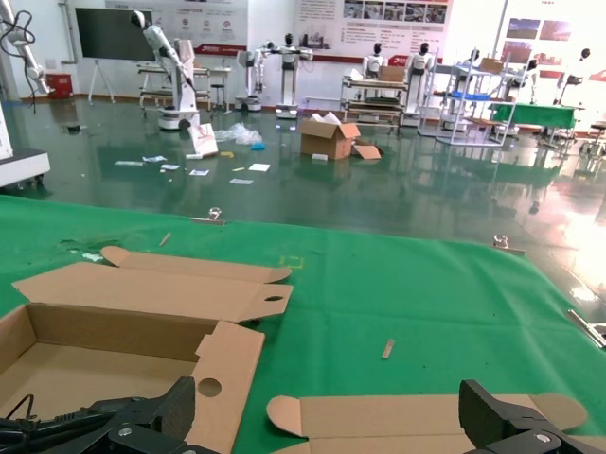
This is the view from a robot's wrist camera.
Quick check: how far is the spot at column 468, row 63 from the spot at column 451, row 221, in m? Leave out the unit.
2.98

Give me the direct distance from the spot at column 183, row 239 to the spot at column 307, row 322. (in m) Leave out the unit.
0.32

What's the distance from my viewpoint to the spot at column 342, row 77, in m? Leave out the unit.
5.62

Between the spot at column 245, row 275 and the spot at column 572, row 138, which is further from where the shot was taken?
spot at column 572, row 138

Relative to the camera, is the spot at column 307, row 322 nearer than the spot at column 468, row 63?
Yes

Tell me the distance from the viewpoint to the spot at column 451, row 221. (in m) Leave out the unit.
2.84

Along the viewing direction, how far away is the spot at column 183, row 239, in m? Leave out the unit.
0.69

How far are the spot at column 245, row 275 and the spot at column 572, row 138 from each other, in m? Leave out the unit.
6.27

